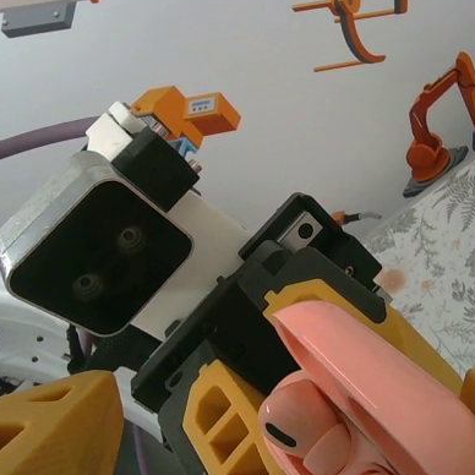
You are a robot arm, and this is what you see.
1. Does the salmon-pink rounded charging case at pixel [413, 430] lie left or right of the jaws? Tell me briefly.
Easy: right.
